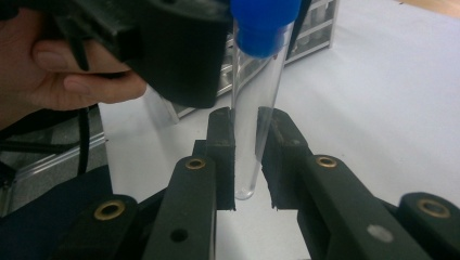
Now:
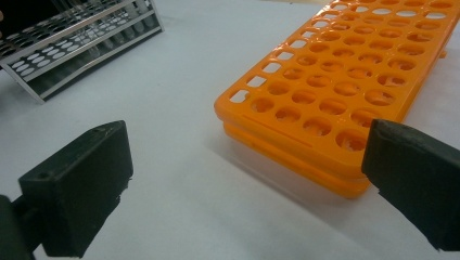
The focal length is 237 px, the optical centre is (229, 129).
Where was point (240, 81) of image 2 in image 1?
out of view
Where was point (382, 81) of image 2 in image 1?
out of view
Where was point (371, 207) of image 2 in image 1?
out of view
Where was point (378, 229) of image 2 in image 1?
out of view
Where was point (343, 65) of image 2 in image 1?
out of view
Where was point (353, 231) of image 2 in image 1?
out of view
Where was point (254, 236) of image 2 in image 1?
out of view
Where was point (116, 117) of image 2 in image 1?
hidden
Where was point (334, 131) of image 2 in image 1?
out of view
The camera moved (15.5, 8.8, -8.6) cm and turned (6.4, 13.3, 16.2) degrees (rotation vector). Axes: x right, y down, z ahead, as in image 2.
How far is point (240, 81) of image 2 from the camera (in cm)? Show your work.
In image 1: out of view, so can't triangulate
Depth ≈ 20.6 cm
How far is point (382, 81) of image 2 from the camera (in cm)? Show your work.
In image 1: out of view, so can't triangulate
Depth ≈ 17.8 cm
